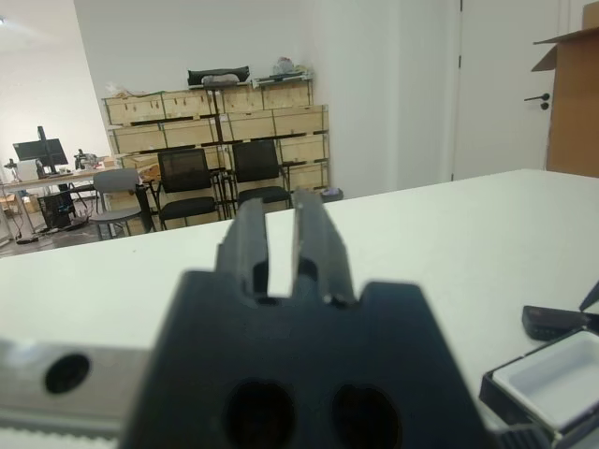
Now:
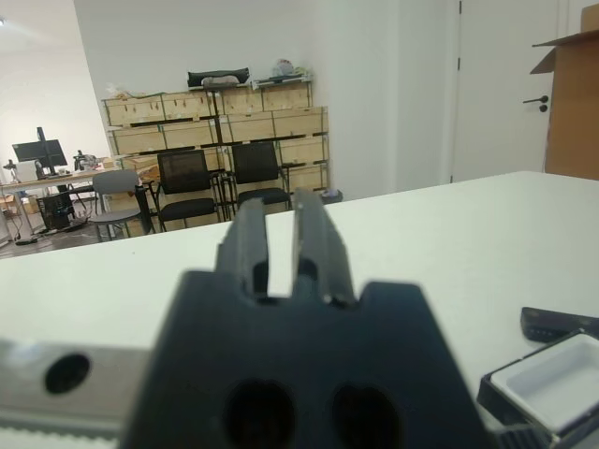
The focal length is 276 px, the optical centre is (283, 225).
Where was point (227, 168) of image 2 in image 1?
[228, 167]
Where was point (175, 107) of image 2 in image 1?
[175, 105]
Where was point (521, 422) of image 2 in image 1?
[523, 421]
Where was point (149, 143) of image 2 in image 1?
[149, 142]
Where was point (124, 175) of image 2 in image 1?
[124, 174]
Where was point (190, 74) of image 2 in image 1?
[190, 72]
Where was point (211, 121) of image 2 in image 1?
[212, 119]
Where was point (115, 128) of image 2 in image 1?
[115, 127]
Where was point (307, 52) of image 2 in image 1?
[307, 50]
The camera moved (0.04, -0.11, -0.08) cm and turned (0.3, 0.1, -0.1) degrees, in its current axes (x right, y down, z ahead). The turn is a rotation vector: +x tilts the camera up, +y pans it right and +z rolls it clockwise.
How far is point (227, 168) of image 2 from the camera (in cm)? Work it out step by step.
Same point in image 1: (228, 167)
Lens distortion: small
Without the rotation = (228, 167) rotated by (-0.3, -0.1, 0.1) degrees = (228, 168)
Disparity in x = 228 − 227 = 1 px, too small to triangulate
Depth ≈ 299.6 cm
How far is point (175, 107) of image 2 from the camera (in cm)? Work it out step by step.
Same point in image 1: (175, 105)
Lens distortion: small
Without the rotation = (175, 105) rotated by (-0.3, -0.1, 0.1) degrees = (175, 106)
Disparity in y = 106 − 107 = -1 px, too small to triangulate
Depth ≈ 285.2 cm
